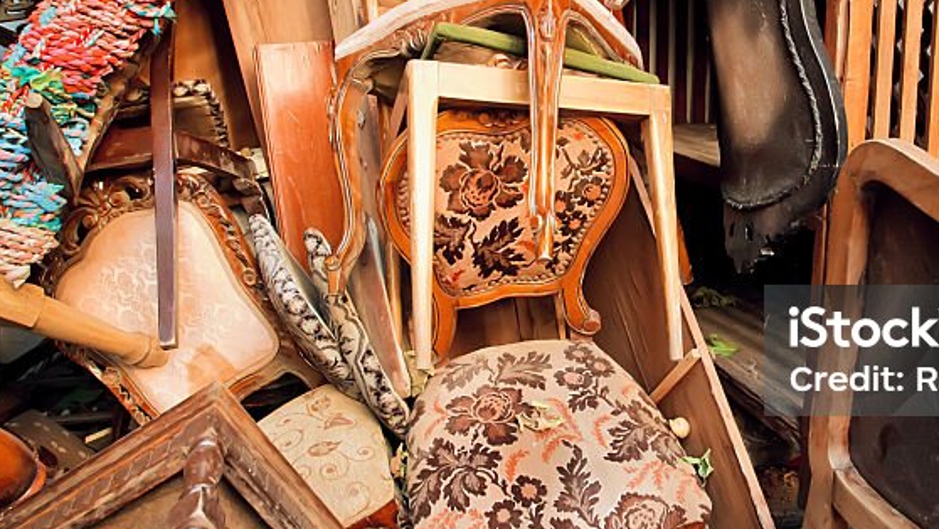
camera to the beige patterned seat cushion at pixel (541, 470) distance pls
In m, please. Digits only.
1.32
